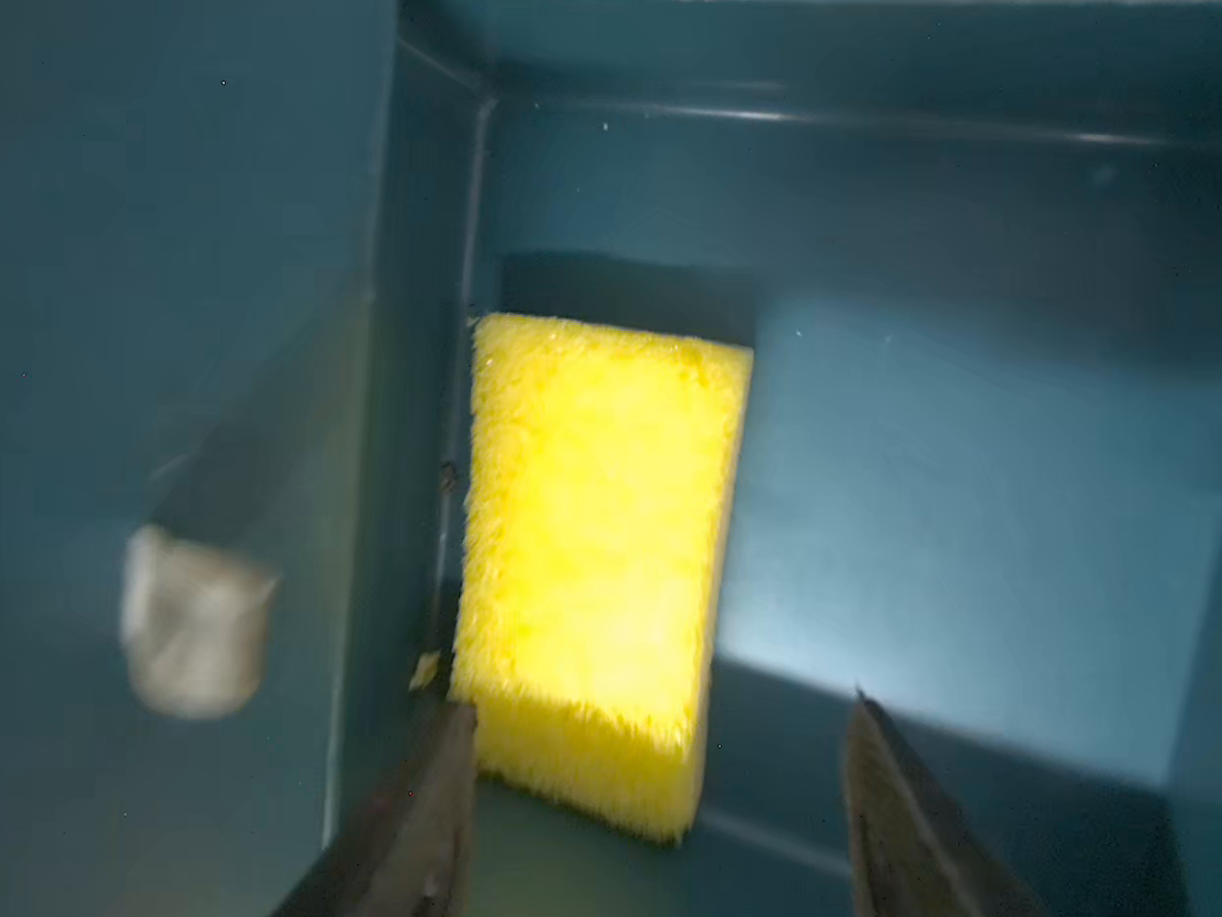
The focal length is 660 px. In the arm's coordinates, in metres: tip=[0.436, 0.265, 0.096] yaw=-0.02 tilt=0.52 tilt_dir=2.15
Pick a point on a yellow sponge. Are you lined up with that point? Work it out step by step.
Yellow sponge: pixel (608, 411)
Spot straight below the gripper: (763, 558)
Error right in the image ≈ -0.034 m
Error up in the image ≈ 0.037 m
Image right, in the arm's axes = (cos(yaw), sin(yaw)) = (cos(-0.02), sin(-0.02)) = (1.000, -0.020)
Image up, in the arm's axes = (-sin(yaw), cos(yaw)) = (0.020, 1.000)
Move = error right × image right + error up × image up = -0.034 × (1.000, -0.020) + 0.037 × (0.020, 1.000) = (-0.033, 0.038) m
Goal = tip + move = (0.436, 0.265) + (-0.033, 0.038) = (0.403, 0.303) m
Distance to move = √((-0.033)² + 0.038²) = 0.050 m
Lined up (within 0.02 m)? 0.050 ≥ 0.02, so no
